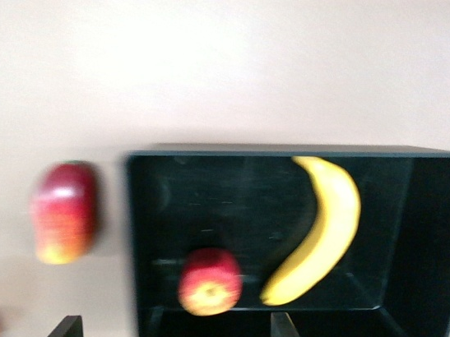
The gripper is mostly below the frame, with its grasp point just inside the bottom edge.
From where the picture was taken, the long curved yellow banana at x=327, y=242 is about 35.9 centimetres away.
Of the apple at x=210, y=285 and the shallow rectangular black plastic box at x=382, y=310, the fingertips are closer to the apple.
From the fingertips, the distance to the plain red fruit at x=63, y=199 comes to 20.7 centimetres.
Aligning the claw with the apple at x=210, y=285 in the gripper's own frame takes 2.2 centimetres to the right and 4.5 centimetres down.
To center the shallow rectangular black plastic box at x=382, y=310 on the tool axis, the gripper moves 24.7 centimetres to the right and 10.1 centimetres down.
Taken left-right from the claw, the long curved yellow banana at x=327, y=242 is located 15.4 centimetres to the right.
